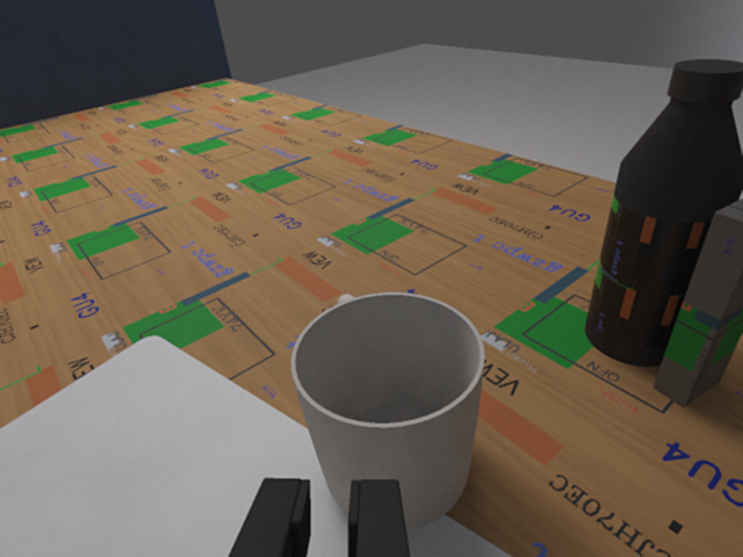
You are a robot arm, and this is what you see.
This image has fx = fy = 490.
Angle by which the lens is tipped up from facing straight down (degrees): 56°
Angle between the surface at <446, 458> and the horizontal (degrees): 87°
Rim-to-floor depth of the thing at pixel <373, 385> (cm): 8 centimeters
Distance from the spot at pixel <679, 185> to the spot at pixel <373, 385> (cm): 19 centimeters
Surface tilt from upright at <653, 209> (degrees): 0°
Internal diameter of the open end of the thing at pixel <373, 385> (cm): 8 centimeters
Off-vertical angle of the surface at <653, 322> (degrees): 0°
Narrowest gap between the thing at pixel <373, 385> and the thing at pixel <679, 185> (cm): 11 centimeters
